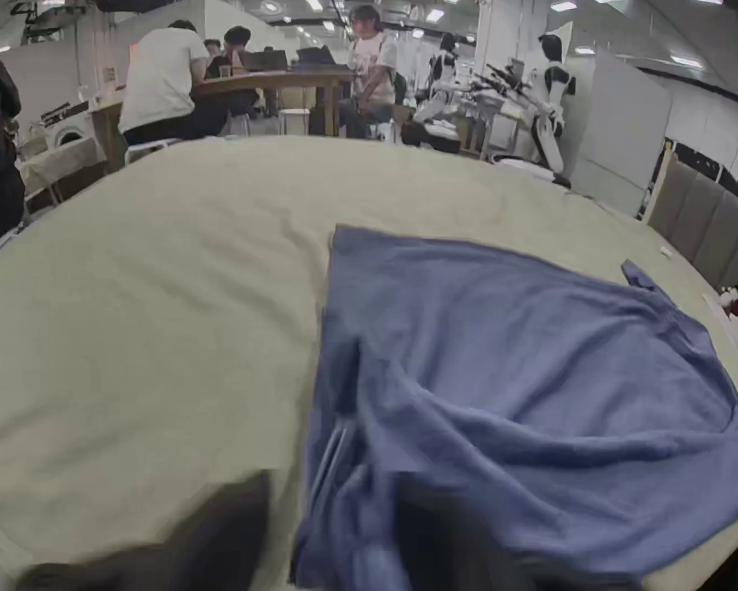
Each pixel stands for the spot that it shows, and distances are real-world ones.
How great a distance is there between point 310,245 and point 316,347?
0.498 feet

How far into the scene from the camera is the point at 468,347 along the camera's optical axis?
23.1cm

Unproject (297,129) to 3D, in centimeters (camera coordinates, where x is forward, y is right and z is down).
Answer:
(235.6, -55.7, -141.7)

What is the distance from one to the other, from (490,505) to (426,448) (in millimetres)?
46

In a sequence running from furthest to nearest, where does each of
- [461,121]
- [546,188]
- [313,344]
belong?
[461,121]
[546,188]
[313,344]

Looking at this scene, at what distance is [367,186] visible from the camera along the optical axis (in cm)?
53.8

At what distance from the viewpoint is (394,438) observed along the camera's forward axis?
14.9 cm

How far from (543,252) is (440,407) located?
1.199 feet

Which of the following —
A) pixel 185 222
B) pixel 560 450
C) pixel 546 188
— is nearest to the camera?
pixel 560 450

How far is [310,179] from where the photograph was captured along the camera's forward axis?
54.4 centimetres

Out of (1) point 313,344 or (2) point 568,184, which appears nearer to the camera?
(1) point 313,344

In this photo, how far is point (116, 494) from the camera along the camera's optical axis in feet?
0.340

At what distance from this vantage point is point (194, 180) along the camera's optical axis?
530mm

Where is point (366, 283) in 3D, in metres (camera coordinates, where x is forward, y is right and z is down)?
(0.281, -0.002, -0.011)

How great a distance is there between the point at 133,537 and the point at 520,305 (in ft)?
1.145

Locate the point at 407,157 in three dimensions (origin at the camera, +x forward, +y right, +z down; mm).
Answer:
(812, 113, -381)

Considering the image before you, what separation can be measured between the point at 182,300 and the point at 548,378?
309 millimetres

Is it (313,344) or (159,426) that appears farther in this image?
(313,344)

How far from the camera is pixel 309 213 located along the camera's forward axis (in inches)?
16.06

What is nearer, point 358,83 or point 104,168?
point 104,168

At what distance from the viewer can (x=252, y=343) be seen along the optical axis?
209mm

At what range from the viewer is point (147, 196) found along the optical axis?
0.464m

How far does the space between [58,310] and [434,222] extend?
47.7 cm
